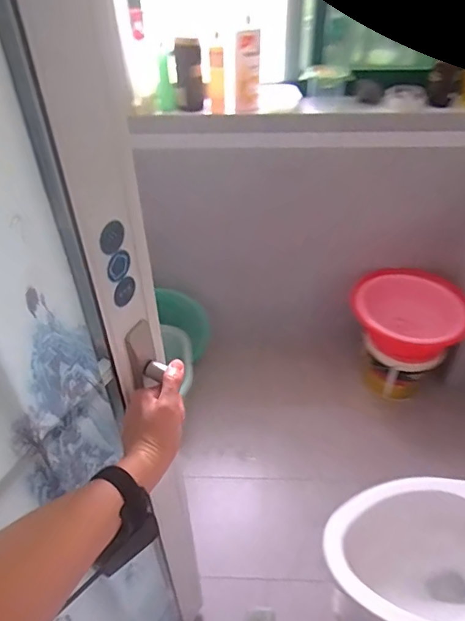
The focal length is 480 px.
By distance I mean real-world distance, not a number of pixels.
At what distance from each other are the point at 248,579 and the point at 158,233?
1.166 metres

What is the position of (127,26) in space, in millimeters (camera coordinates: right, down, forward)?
(-266, -720, 1222)

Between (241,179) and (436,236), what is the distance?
74.1 centimetres

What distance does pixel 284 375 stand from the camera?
2.181m

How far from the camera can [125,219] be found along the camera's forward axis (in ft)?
1.511

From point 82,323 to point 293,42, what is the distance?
1.239 meters

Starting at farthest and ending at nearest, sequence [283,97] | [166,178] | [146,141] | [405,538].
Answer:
[166,178] > [146,141] > [283,97] > [405,538]

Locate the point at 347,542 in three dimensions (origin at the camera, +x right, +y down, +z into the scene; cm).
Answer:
(26.3, 53.0, 109.9)

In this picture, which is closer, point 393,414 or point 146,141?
point 146,141

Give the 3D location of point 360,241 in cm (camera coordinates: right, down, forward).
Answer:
(52.7, -28.3, 197.8)

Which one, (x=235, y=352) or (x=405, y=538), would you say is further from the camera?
(x=235, y=352)

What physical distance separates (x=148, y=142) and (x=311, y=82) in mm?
519

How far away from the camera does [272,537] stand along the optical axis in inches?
55.51

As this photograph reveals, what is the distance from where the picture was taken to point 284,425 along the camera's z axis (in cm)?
216.8

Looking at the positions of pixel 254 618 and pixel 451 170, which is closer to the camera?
pixel 254 618

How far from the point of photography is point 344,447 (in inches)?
82.90

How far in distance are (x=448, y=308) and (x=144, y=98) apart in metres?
1.109

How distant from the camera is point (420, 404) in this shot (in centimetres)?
194.7

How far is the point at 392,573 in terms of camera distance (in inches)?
44.25

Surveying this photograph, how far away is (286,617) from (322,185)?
4.727ft

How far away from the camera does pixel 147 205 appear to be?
166.1cm

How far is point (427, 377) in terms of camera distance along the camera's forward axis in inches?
75.79

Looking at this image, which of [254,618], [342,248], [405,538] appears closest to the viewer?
[254,618]
